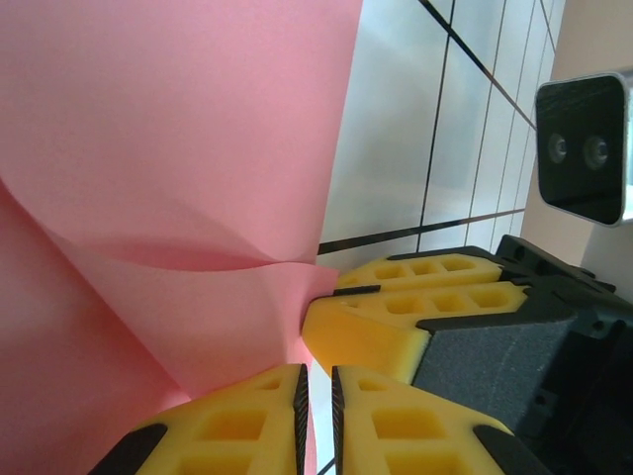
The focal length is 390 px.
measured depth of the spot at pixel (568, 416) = 4.4 inches
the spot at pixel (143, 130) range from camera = 3.0 inches
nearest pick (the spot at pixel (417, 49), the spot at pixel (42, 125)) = the spot at pixel (42, 125)
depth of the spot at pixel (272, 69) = 3.9 inches
